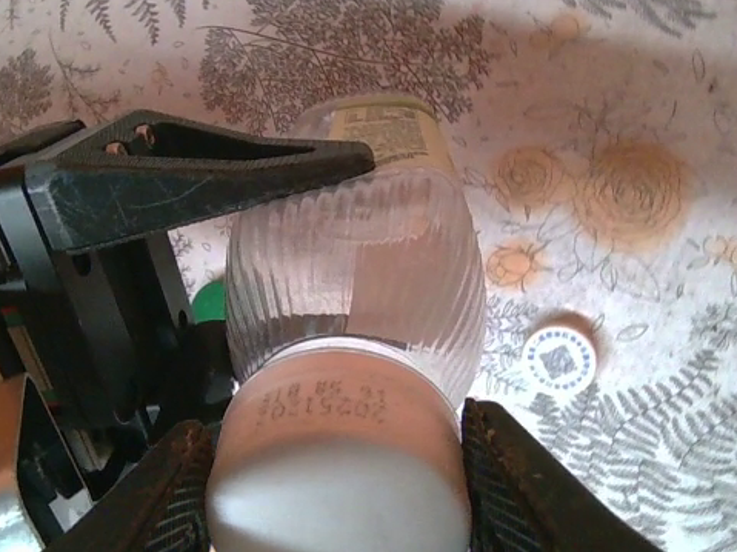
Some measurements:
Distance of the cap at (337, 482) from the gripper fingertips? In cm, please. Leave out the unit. 1.3
